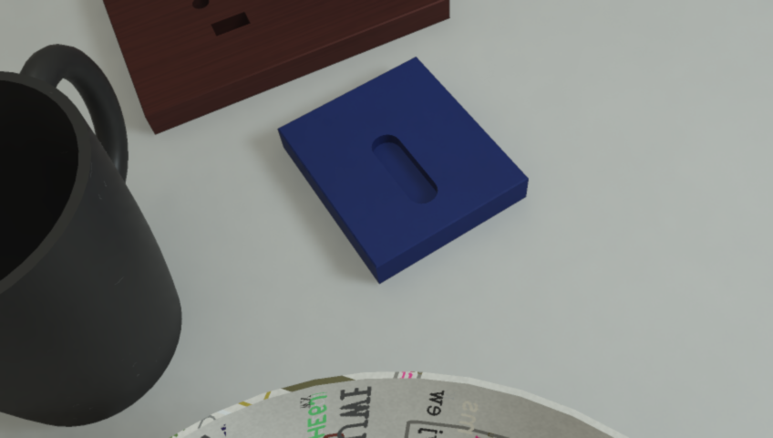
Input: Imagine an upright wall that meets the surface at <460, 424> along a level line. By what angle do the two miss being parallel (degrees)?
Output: 29 degrees.
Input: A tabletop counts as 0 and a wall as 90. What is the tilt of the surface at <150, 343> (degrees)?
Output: 83 degrees.
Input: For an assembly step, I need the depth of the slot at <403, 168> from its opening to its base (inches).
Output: 0.2 inches.
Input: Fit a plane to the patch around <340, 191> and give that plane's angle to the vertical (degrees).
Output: 90 degrees.
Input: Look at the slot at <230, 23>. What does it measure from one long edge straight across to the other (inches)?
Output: 0.3 inches.
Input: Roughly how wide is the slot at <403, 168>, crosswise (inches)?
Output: 0.4 inches.
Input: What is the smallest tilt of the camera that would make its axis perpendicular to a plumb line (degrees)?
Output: 58 degrees.
